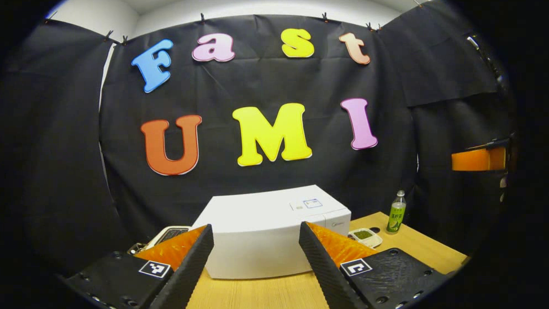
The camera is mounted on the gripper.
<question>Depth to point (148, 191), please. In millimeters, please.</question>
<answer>681 mm.</answer>
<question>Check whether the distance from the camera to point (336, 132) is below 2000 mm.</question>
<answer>Yes.</answer>
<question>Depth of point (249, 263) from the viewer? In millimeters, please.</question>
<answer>391 mm.</answer>
